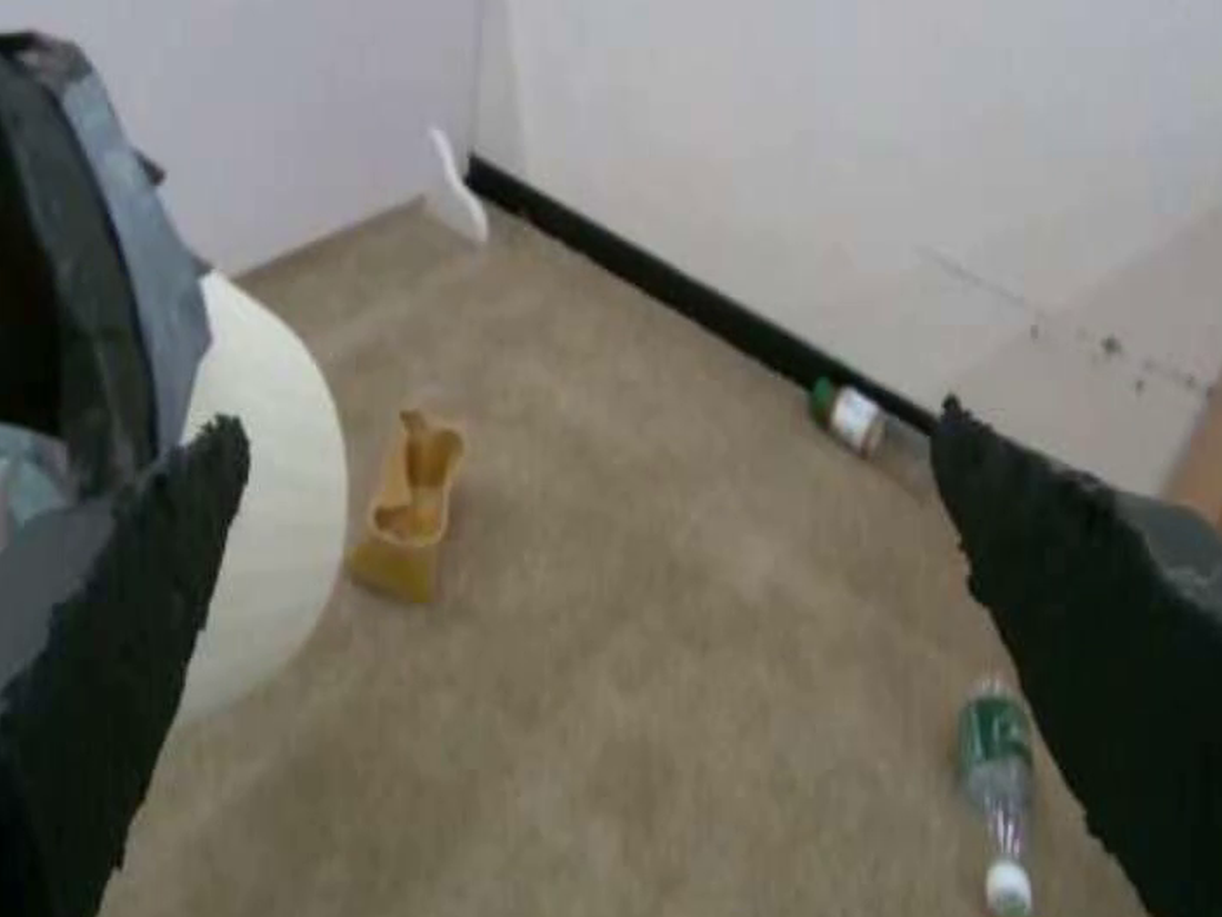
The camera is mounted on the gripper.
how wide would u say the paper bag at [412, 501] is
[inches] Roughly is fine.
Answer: 3
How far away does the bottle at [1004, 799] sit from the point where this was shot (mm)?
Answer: 732
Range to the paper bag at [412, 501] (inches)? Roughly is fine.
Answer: 34
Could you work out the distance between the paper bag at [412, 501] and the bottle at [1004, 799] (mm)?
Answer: 580
